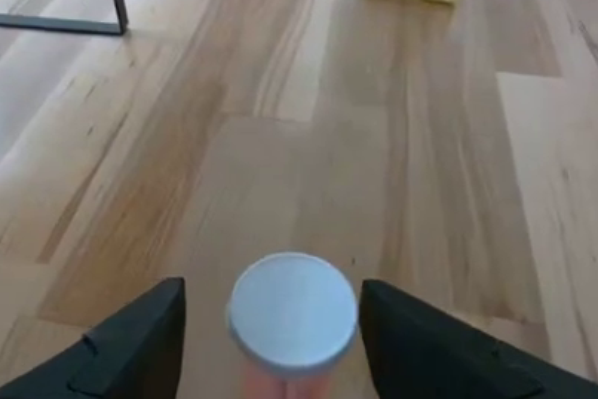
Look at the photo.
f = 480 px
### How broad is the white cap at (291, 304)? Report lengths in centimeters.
2.6

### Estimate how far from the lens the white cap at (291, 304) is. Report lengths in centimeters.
9.7

